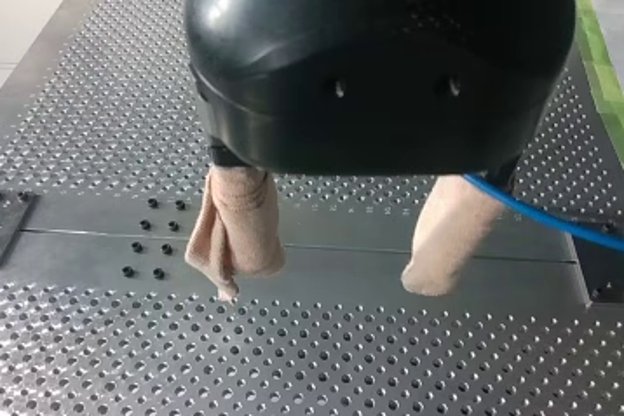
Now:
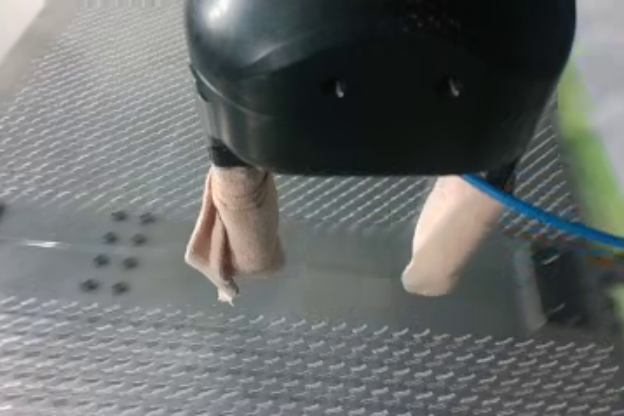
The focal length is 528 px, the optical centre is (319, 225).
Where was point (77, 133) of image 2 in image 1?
[107, 122]
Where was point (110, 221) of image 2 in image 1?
[144, 209]
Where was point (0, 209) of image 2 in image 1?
[36, 199]
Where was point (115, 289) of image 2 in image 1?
[154, 275]
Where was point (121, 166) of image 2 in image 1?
[152, 154]
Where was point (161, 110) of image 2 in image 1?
[188, 97]
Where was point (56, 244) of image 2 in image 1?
[93, 232]
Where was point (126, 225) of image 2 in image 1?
[160, 212]
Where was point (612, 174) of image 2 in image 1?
out of view
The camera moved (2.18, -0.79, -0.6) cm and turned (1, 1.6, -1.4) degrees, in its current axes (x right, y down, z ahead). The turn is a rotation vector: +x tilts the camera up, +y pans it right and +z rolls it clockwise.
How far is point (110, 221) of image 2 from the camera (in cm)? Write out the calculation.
Same point in image 1: (144, 209)
Lens distortion: small
Corrected for the turn = (144, 209) rotated by (-1, -1.6, 1.4) degrees = (128, 214)
Disparity in x = 128 - 110 = 18 px
Pixels from centre = 128 - 319 = -191 px
Depth = (focal length * move right - pixels from centre * move ahead) / disparity = (528 * 2.18 - (-191) * (-0.6)) / 18 = (1151.04 - 114.6) / 18 = 1036.44 / 18 = 57.6 cm
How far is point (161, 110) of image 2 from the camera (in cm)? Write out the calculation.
Same point in image 1: (188, 97)
Lens distortion: small
Corrected for the turn = (188, 97) rotated by (-1, -1.6, 1.4) degrees = (176, 102)
Disparity in x = 176 - 161 = 15 px
Pixels from centre = 176 - 319 = -143 px
Depth = (focal length * move right - pixels from centre * move ahead) / disparity = (528 * 2.18 - (-143) * (-0.6)) / 15 = (1151.04 - 85.8) / 15 = 1065.24 / 15 = 71.0 cm
